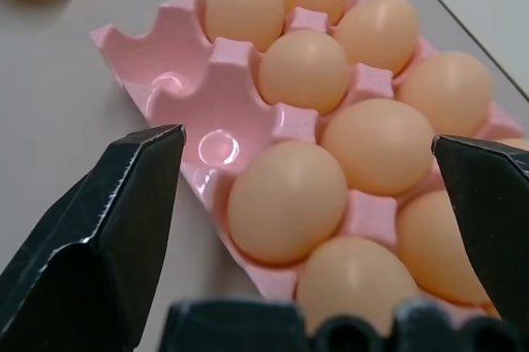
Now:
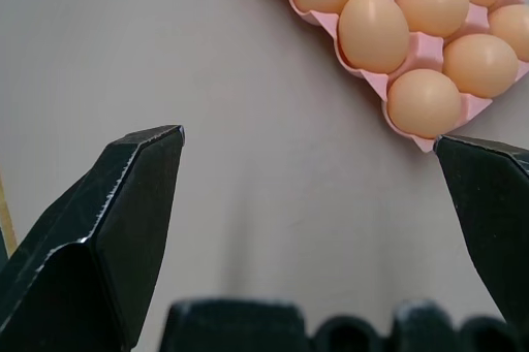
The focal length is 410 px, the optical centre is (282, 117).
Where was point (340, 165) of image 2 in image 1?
out of view
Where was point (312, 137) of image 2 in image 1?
out of view
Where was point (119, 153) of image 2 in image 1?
on the gripper
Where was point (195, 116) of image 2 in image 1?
out of view
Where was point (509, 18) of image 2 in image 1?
out of view
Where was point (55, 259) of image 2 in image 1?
on the gripper
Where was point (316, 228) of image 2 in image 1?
out of view
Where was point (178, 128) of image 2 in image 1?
on the gripper
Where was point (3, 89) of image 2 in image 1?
out of view
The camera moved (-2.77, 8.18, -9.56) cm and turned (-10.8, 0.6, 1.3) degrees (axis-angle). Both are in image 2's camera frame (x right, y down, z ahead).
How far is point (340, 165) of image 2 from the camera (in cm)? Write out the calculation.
Same point in image 1: out of view, so can't triangulate
Estimated depth: about 22.7 cm
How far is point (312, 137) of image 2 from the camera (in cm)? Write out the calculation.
Same point in image 1: out of view, so can't triangulate
Estimated depth: about 23.2 cm
